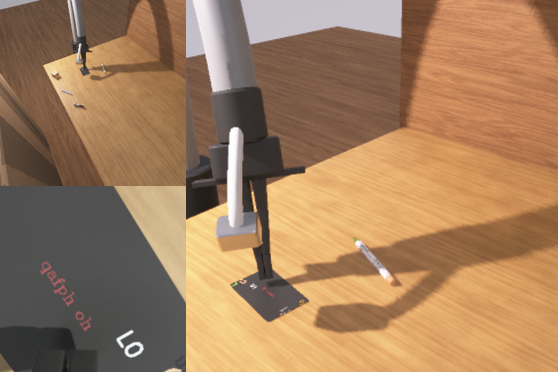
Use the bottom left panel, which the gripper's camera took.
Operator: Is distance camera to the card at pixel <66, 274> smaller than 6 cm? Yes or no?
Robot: no
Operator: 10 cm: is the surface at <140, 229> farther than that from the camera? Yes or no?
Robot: no
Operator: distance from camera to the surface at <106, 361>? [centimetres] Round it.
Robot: 9
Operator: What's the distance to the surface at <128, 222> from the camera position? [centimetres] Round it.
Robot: 8
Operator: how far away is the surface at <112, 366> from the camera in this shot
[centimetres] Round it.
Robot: 9
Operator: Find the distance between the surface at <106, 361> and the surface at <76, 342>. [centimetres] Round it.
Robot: 1
